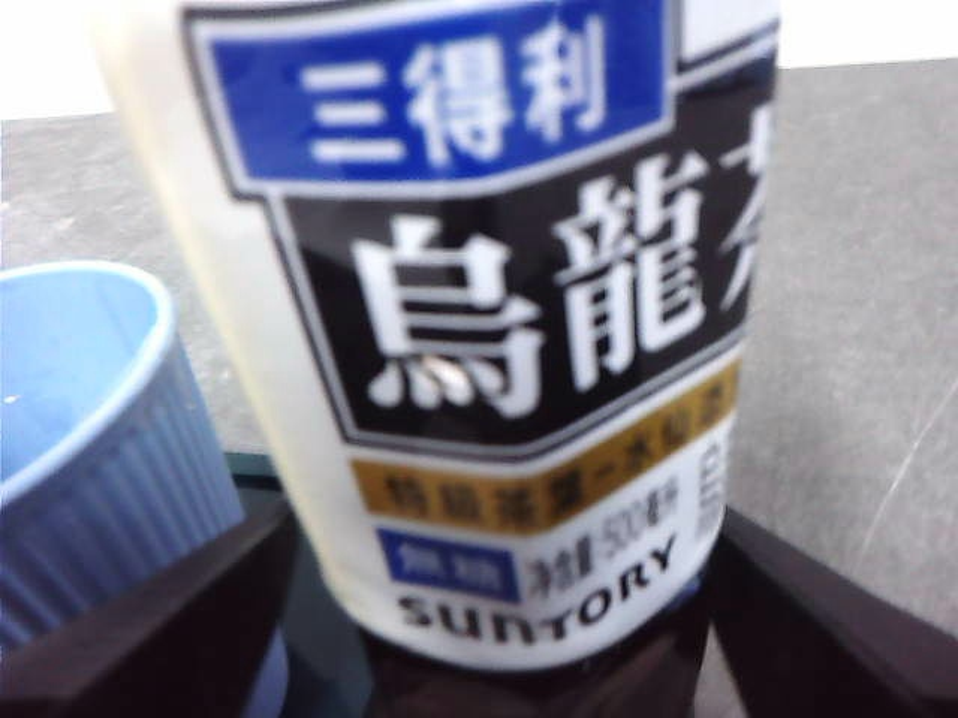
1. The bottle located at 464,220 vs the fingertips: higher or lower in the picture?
higher
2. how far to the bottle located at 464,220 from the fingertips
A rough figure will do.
3 inches
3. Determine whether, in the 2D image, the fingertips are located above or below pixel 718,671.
above
